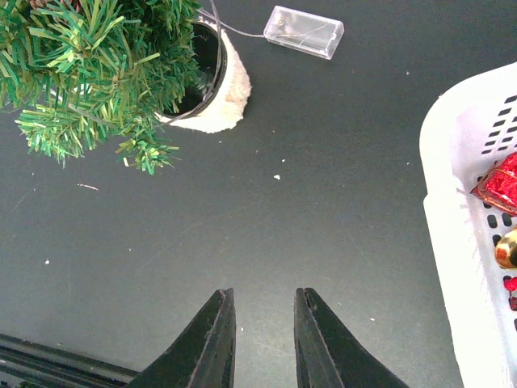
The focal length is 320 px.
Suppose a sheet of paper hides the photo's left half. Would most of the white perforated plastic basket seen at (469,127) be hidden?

no

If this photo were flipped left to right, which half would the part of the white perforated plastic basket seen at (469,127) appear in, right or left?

left

